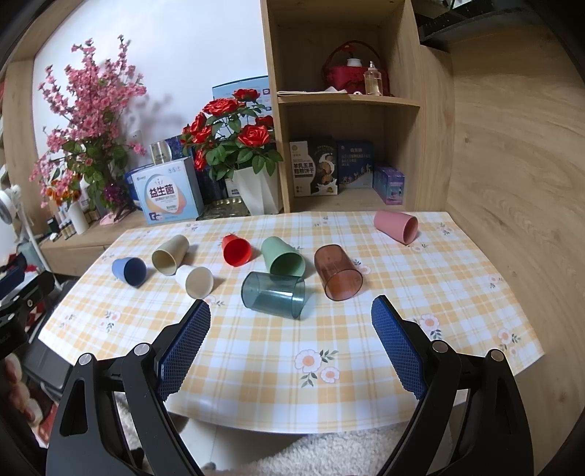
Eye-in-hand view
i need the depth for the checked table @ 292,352 31.2 cm.
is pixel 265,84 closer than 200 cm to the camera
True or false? True
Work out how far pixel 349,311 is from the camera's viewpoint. About 36.6 cm.
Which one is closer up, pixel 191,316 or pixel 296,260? Pixel 191,316 is closest.
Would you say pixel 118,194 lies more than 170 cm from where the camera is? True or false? False
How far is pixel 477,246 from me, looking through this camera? It's roughly 46.6 cm from the lens.
